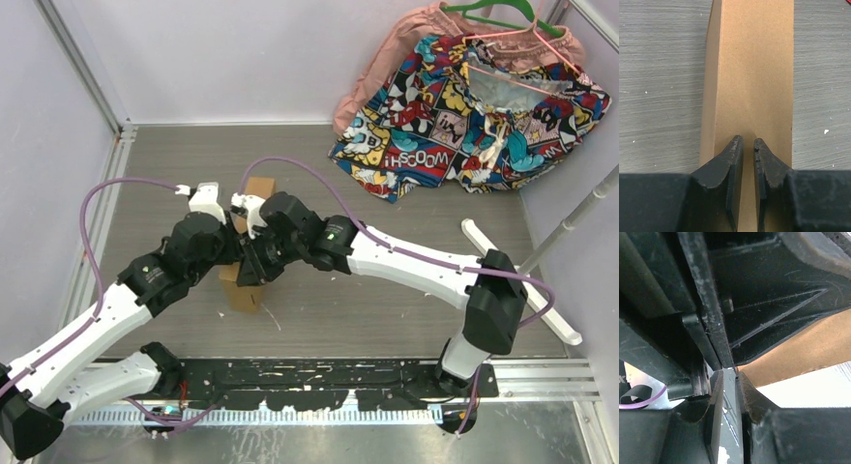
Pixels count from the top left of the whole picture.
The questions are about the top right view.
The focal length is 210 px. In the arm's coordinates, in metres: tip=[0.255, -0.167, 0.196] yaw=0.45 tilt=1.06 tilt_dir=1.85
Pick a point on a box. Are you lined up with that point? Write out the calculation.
Box: at (753, 72)
Going straight down, the gripper lands at: (714, 147)
Error right in the picture: about 0.005 m
Error up in the picture: about 0.052 m
Picture right, in the arm's axes = (cos(yaw), sin(yaw)) = (cos(0.45), sin(0.45)) = (0.900, 0.435)
Picture up, in the arm's axes = (-sin(yaw), cos(yaw)) = (-0.435, 0.900)
Move = error right * picture right + error up * picture up = 0.005 * (0.900, 0.435) + 0.052 * (-0.435, 0.900) = (-0.018, 0.049) m
Goal = tip + move = (0.255, -0.167) + (-0.018, 0.049) = (0.237, -0.118) m
Length of the move = sqrt((-0.018)^2 + 0.049^2) = 0.052 m
Lined up (within 0.02 m)? 0.052 >= 0.02, so no
